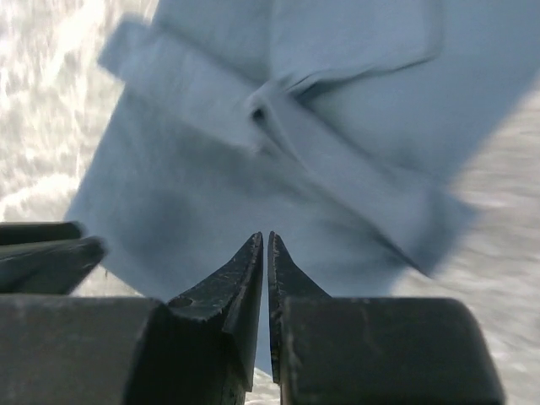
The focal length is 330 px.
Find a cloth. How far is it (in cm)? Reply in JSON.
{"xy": [319, 122], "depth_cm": 20.1}
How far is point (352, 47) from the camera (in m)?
0.20
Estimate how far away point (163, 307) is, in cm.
3.4
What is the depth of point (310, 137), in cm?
19.6
